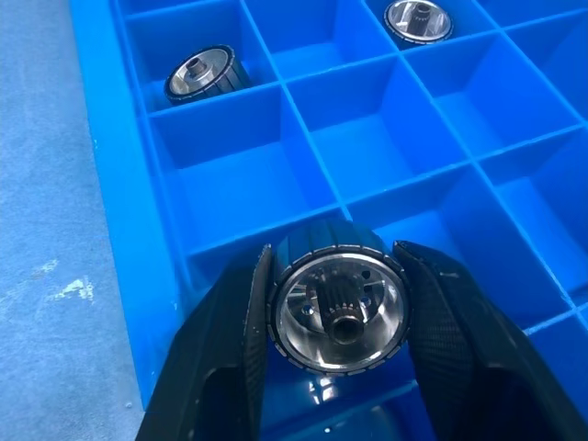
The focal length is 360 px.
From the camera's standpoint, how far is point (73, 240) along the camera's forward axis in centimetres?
14.3

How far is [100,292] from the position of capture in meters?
0.135

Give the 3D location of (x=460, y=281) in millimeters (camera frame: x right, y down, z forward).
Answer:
(32, 11, 70)

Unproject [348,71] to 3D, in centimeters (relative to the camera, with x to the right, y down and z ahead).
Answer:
(2.1, -6.0, 14.0)

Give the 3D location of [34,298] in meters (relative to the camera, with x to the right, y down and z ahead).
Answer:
(-0.096, 0.028, 0.131)

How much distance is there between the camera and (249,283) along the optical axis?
0.241ft

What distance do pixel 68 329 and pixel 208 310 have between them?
9.3 centimetres

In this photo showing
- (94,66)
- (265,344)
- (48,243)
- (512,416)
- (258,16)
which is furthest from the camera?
(258,16)

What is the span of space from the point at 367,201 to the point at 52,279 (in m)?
0.120

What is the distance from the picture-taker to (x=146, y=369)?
0.076m

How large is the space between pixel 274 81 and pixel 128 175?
0.072m

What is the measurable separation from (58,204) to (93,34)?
71mm

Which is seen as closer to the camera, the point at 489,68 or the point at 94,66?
the point at 94,66

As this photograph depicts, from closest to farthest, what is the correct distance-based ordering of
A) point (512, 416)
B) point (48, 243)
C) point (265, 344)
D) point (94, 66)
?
point (512, 416)
point (265, 344)
point (94, 66)
point (48, 243)

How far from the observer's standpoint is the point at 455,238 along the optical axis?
5.62 inches

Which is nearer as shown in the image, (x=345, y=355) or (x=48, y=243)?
(x=345, y=355)

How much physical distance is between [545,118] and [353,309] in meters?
0.127

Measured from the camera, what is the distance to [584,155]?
5.24 inches

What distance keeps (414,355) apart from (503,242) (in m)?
0.058

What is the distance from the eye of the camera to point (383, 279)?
84 millimetres

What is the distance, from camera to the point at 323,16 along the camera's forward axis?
0.577 ft

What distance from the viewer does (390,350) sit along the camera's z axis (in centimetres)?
8.5

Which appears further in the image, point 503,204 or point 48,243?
point 48,243
